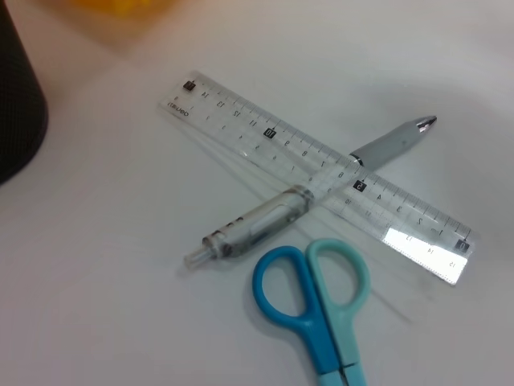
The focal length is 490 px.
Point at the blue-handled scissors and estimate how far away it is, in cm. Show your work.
Position in the image: (325, 329)
Edge pixels: (263, 312), (356, 312)
Span in pixels = 356 - 263 = 93 px
Physical span ~ 4.0 cm
Depth = focal length * physical span / span in pixels = 490 * 4.0 / 93 = 21.1 cm
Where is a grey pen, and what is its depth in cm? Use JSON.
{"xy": [234, 239], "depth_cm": 21.3}
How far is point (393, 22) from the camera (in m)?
0.29
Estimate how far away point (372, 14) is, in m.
0.29
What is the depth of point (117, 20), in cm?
26.8
